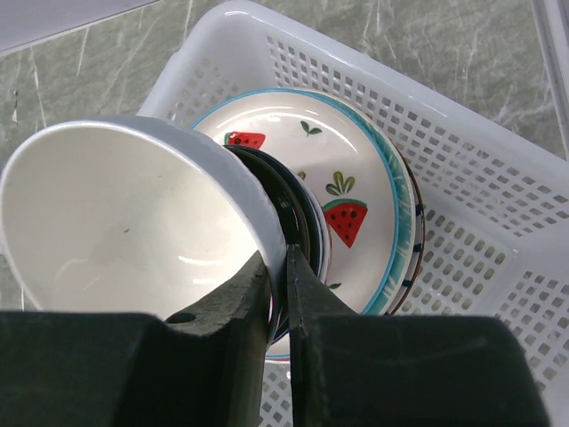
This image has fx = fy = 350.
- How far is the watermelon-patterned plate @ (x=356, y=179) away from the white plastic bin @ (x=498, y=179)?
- Roughly 3.8in.
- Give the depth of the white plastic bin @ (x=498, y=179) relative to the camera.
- I'd estimate 9.3in.
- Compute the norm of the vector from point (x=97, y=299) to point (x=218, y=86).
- Straight line: 7.9in.
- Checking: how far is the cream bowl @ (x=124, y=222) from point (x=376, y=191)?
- It comes to 6.4in.
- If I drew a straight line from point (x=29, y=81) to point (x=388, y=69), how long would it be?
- approx 18.6in
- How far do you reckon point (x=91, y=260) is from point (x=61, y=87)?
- About 14.8in, straight-line.
